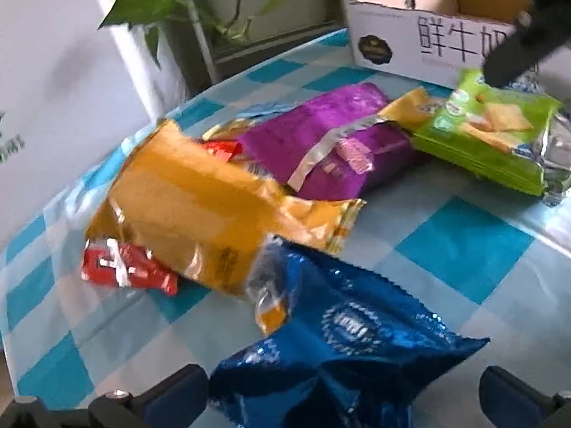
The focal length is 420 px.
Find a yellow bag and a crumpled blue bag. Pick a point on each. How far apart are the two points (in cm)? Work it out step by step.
Yellow bag: pixel (192, 219), depth ≈ 17.2 cm
Crumpled blue bag: pixel (338, 370), depth ≈ 11.9 cm
Difference in the image plane ≈ 8.2 cm
Depth difference = 17.2 - 11.9 = 5.3 cm
Total distance = √(difference in the image plane² + depth difference²) = √(8.2² + 5.3²) = 9.8 cm
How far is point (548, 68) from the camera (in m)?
0.237
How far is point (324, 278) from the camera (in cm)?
13.8
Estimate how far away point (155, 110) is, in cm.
41.3
